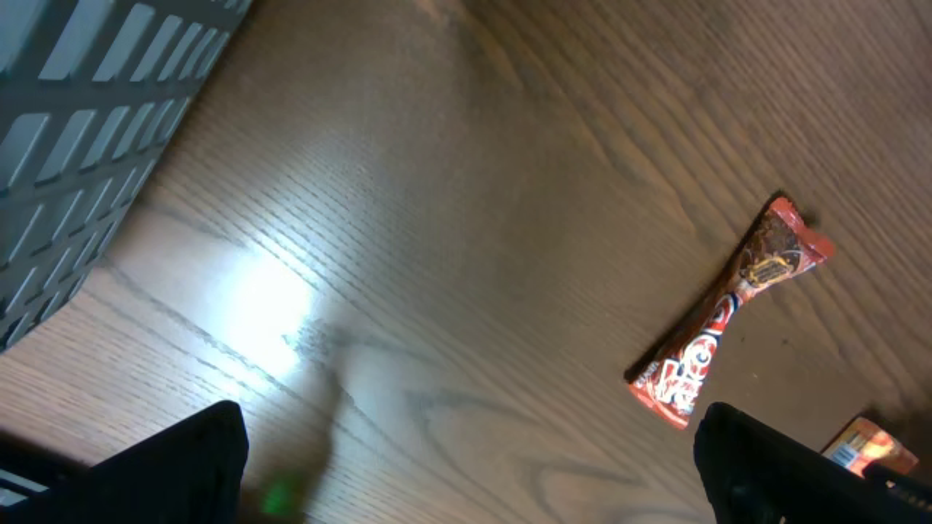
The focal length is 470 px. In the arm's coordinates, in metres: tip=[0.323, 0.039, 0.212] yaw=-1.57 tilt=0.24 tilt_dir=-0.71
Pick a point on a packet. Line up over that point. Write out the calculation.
Packet: pixel (781, 248)
Where the gripper would land: (414, 221)
Offset right in the image ≈ 0.253 m
Offset up in the image ≈ -0.019 m
Image right, in the arm's axes = (cos(yaw), sin(yaw)) = (cos(-1.57), sin(-1.57)) = (0.001, -1.000)
Image up, in the arm's axes = (-sin(yaw), cos(yaw)) = (1.000, 0.001)
Move = offset right × image right + offset up × image up = 0.253 × (0.001, -1.000) + (-0.019) × (1.000, 0.001) = (-0.019, -0.253) m
New position = tip + move = (0.323, 0.039) + (-0.019, -0.253) = (0.304, -0.214) m
Length of the move = √((-0.019)² + (-0.253)²) = 0.254 m
Lined up before moving (within 0.02 m)? 0.254 ≥ 0.02, so no
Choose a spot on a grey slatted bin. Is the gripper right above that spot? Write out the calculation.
Grey slatted bin: pixel (108, 60)
Where the gripper would land: (414, 221)
Offset right in the image ≈ -0.103 m
Offset up in the image ≈ 0.078 m
Image right, in the arm's axes = (cos(yaw), sin(yaw)) = (cos(-1.57), sin(-1.57)) = (0.001, -1.000)
Image up, in the arm's axes = (-sin(yaw), cos(yaw)) = (1.000, 0.001)
Move = offset right × image right + offset up × image up = -0.103 × (0.001, -1.000) + 0.078 × (1.000, 0.001) = (0.078, 0.103) m
New position = tip + move = (0.323, 0.039) + (0.078, 0.103) = (0.401, 0.142) m
Length of the move = √(0.078² + 0.103²) = 0.129 m
Lined up (within 0.02 m)? 0.129 ≥ 0.02, so no
